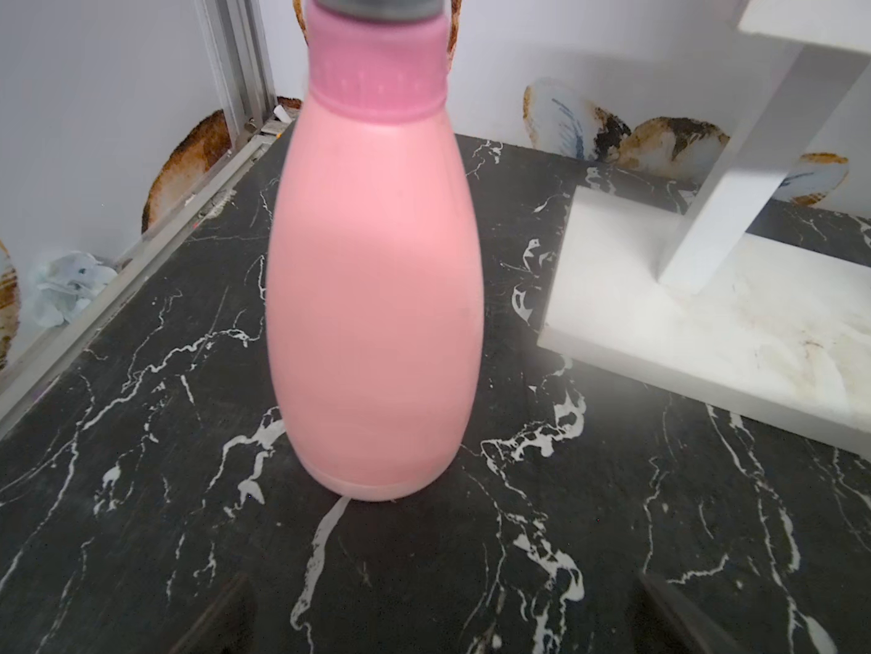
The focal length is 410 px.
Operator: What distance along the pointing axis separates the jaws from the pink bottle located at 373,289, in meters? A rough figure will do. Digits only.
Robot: 0.03
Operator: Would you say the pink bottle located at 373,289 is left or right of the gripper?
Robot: left
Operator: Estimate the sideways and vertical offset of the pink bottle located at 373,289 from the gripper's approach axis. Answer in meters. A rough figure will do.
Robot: left by 0.02; up by 0.06
